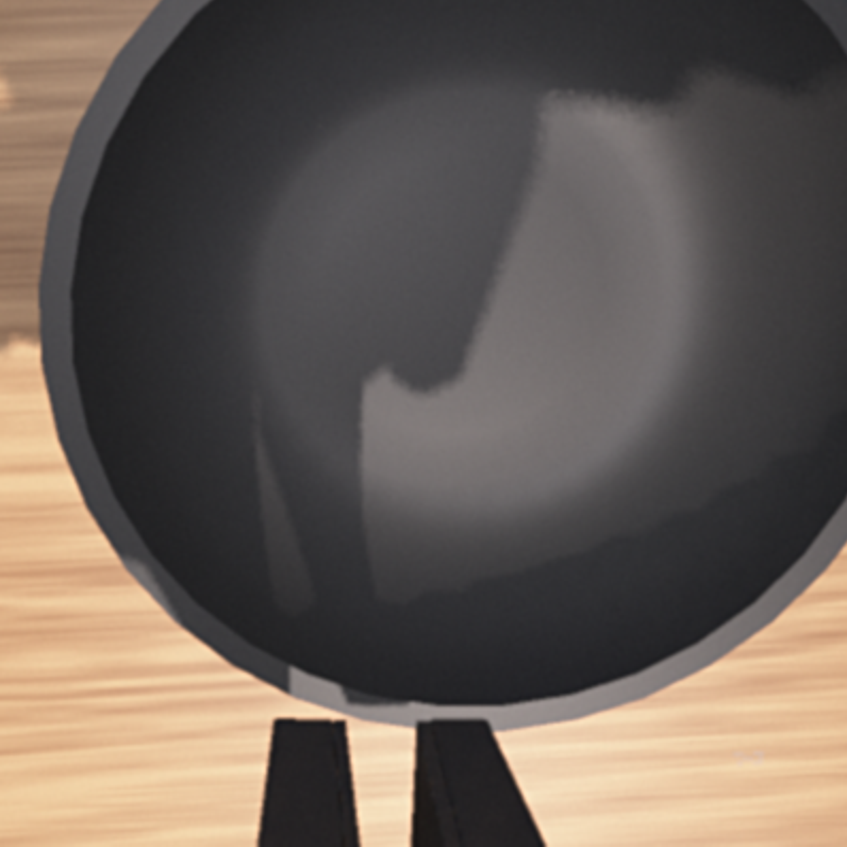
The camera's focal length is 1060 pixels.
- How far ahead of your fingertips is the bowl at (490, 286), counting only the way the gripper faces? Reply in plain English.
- Around 3.5 cm to go.
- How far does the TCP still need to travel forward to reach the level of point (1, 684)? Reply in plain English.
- Around 3.7 cm to go.
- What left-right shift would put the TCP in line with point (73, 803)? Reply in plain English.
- About 3.4 cm to the left.
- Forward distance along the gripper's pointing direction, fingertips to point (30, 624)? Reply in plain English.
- It's 3.7 cm.
